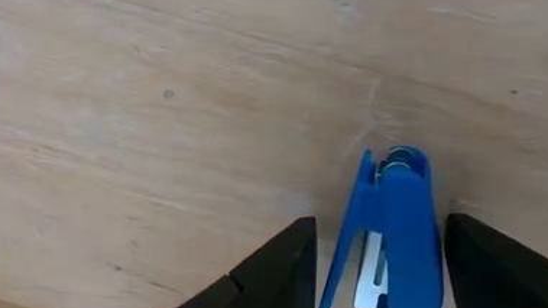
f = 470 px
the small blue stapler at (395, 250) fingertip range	1.4cm
